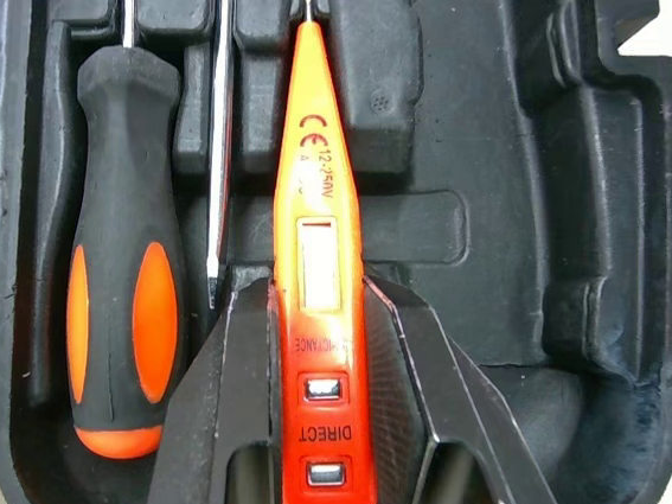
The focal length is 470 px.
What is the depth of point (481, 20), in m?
0.125
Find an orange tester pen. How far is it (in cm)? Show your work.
Location: (315, 142)
Opposite edges: (274, 263), (362, 260)
Size in the image = sqrt((362 - 274)^2 + (263 - 260)^2) = 88 px
True size: about 1.7 cm
Distance = focal length * true size / size in the image = 470 * 1.7 / 88 = 9.1 cm
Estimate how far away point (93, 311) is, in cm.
9.5
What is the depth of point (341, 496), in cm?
8.3
